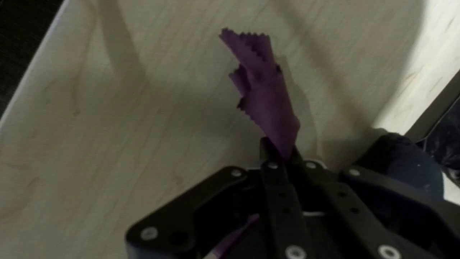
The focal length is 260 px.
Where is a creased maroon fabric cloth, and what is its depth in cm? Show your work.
Pixel: (257, 79)
Edge pixels: (240, 33), (283, 157)
Span in pixels = √((283 - 240)² + (157 - 33)²) = 131 px
Physical span ≈ 7.1 cm
Depth = focal length × physical span / span in pixels = 260 × 7.1 / 131 = 14.1 cm
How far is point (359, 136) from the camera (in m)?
0.205
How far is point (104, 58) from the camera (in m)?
0.137
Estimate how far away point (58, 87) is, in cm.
13.6
